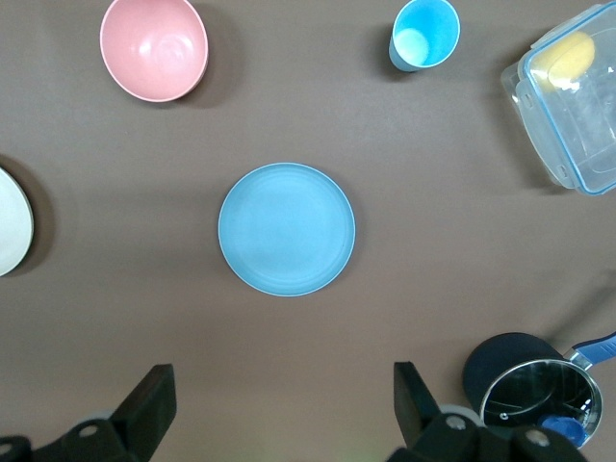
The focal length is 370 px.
Looking down the gripper's axis, the fingertips are behind the blue plate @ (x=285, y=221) by 409 mm.
Aligning the claw with the blue plate in the end effector's frame takes 23 mm left and 29 mm up.
